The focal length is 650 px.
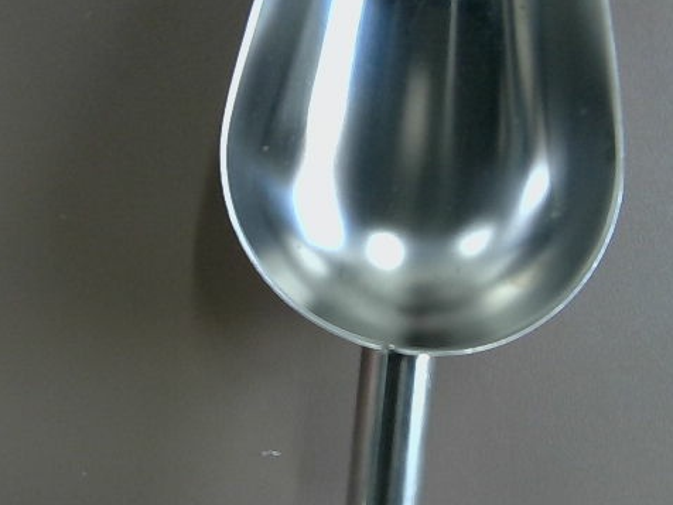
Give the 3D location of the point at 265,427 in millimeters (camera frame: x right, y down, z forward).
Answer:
(-23, 56, 206)

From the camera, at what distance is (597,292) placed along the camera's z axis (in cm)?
20.9

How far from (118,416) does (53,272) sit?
0.050 m

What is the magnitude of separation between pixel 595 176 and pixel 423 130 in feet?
0.152

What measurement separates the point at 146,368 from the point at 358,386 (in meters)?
0.066

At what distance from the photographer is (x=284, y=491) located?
8.19 inches

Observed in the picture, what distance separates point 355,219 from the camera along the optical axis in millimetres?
173

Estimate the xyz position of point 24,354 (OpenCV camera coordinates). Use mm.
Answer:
(-97, 32, 197)

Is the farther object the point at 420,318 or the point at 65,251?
the point at 65,251

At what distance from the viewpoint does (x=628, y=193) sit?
0.207 meters

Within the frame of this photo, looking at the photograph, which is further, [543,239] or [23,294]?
[23,294]

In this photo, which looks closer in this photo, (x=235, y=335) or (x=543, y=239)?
(x=543, y=239)

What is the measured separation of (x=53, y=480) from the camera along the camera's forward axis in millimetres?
202

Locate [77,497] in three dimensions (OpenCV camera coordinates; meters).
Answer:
(-0.083, 0.078, 0.203)

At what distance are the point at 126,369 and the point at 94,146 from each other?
69 mm

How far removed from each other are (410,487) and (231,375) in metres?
0.064

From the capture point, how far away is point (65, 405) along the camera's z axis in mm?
200

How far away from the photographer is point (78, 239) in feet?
0.642

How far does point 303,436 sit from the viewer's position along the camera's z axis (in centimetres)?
20.7

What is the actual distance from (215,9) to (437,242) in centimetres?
9.5

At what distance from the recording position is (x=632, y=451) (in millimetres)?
215
